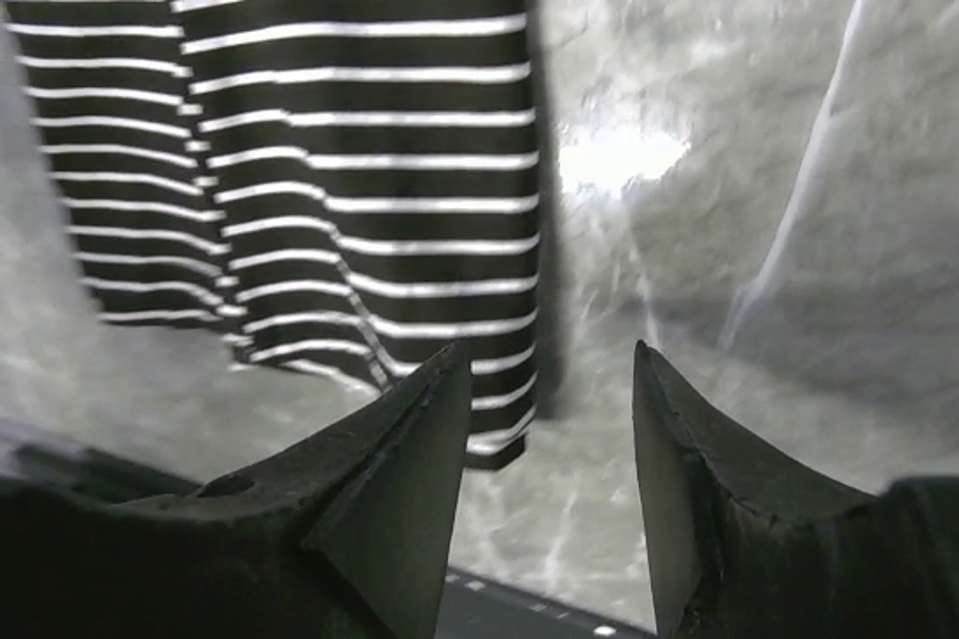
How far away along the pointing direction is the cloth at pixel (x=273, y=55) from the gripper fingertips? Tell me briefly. The approach depth from the fingertips to the cloth at pixel (x=273, y=55) is about 0.065 m.
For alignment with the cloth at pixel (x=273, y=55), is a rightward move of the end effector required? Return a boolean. False
